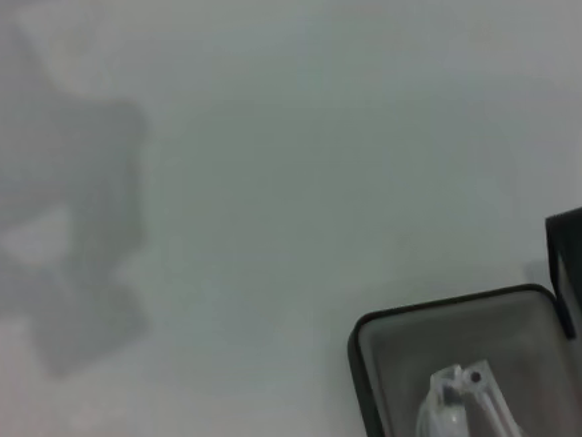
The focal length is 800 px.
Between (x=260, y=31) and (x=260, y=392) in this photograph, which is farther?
(x=260, y=31)

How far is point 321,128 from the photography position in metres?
0.29

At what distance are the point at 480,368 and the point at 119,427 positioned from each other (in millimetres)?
107

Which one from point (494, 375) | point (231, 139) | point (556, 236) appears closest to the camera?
point (556, 236)

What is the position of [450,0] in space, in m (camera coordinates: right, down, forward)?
(0.062, -0.085, 0.318)

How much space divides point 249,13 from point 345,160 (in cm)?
7.0

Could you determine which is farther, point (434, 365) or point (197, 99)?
point (197, 99)

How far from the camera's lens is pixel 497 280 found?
0.27 m

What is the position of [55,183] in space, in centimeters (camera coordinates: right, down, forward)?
(-7.7, -1.1, 26.6)

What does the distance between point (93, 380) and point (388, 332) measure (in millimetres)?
89

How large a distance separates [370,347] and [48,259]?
104mm

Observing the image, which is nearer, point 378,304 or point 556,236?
point 556,236

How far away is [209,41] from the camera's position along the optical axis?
0.30 metres

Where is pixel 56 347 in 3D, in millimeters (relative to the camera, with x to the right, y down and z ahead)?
(-70, 38, 242)

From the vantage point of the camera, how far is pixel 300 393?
0.24 m

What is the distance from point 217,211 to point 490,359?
0.325ft

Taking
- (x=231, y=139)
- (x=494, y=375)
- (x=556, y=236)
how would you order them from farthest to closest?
(x=231, y=139)
(x=494, y=375)
(x=556, y=236)

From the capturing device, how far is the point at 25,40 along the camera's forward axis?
0.947 feet

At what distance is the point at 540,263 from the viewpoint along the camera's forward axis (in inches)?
10.65

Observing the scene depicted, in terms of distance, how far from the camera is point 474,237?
0.896ft

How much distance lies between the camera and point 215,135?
11.02 inches

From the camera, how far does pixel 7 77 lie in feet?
0.92

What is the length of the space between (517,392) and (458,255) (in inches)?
2.07
